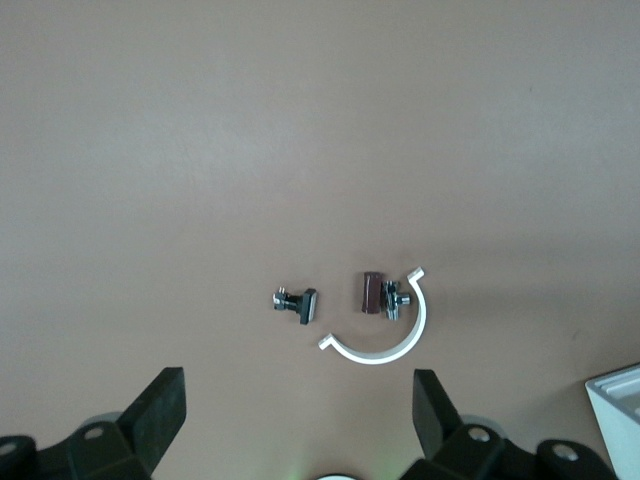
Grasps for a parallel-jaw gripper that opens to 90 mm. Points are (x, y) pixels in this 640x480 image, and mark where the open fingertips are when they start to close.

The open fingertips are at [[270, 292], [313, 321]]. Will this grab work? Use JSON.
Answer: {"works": true}

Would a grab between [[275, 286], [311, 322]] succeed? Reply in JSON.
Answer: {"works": true}

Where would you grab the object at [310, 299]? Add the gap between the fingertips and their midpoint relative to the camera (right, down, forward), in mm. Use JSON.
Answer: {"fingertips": [[288, 283], [307, 328]], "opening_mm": 80, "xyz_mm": [-40, 97, 610]}

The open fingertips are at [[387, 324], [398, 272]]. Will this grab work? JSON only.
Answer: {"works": true}

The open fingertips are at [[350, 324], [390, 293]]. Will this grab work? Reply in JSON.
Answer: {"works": false, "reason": "finger_hits_object"}

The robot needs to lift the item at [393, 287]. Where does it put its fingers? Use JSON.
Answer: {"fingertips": [[376, 317], [391, 273]]}

